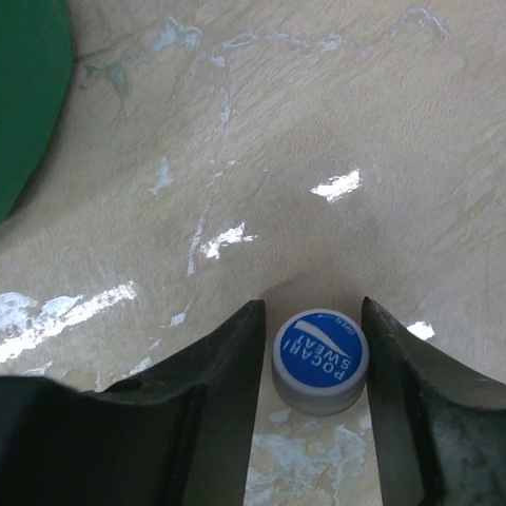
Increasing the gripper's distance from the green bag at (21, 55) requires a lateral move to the right.
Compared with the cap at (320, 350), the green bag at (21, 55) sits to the left in the photo.
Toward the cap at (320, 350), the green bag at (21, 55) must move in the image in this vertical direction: down.
